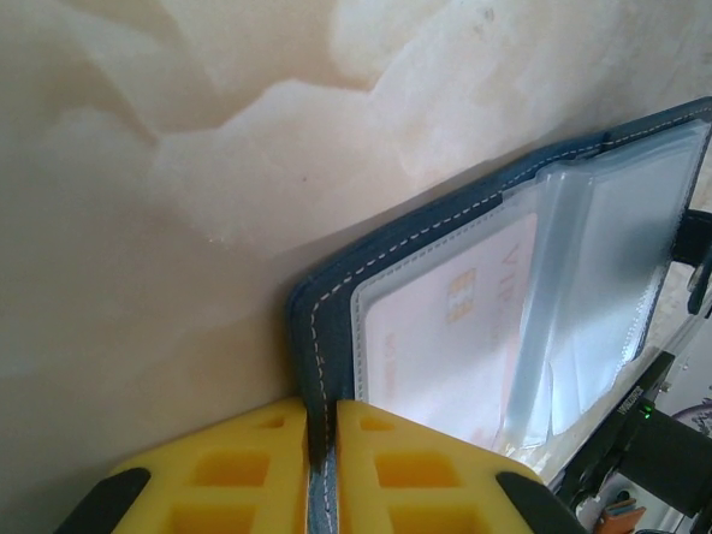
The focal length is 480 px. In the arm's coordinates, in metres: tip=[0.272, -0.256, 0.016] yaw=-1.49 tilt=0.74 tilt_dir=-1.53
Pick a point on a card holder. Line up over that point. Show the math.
Card holder: at (589, 215)
Spot straight below the gripper: (323, 422)
Gap right in the picture ≈ 0.075 m
Gap up in the picture ≈ 0.028 m
Picture right, in the arm's axes = (cos(yaw), sin(yaw)) = (cos(-1.49), sin(-1.49)) = (0.081, -0.997)
Picture up, in the arm's axes = (-sin(yaw), cos(yaw)) = (0.997, 0.081)
Move = gap right × picture right + gap up × picture up = 0.075 × (0.081, -0.997) + 0.028 × (0.997, 0.081) = (0.034, -0.073) m
Goal = tip + move = (0.272, -0.256) + (0.034, -0.073) = (0.306, -0.329) m
Length of the move = √(0.034² + (-0.073)²) = 0.081 m
Lined up to begin with (within 0.02 m)? 0.081 ≥ 0.02, so no
